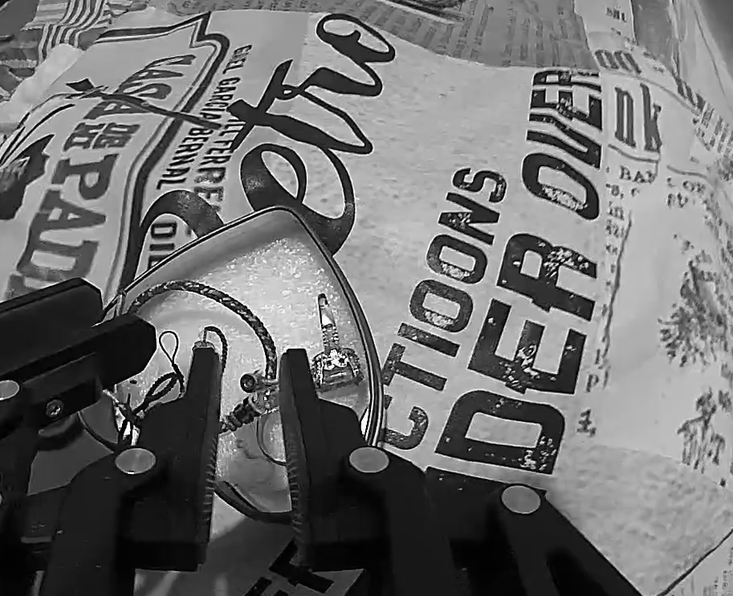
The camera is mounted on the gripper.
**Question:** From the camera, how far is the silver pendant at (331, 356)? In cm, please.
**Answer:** roughly 15.1 cm

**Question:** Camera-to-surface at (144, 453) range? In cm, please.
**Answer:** roughly 7.4 cm

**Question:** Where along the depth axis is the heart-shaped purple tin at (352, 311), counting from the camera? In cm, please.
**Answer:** roughly 15.3 cm

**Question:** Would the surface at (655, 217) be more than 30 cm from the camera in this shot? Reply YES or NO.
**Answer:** NO

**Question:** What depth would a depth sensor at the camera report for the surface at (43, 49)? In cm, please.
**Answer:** roughly 62.5 cm

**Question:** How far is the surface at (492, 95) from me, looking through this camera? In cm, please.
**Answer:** roughly 25.0 cm

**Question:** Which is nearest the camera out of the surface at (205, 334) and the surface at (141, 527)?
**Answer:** the surface at (141, 527)

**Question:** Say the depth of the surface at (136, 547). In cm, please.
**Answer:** roughly 6.1 cm

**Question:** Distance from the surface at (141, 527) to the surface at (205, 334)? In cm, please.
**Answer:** roughly 9.7 cm

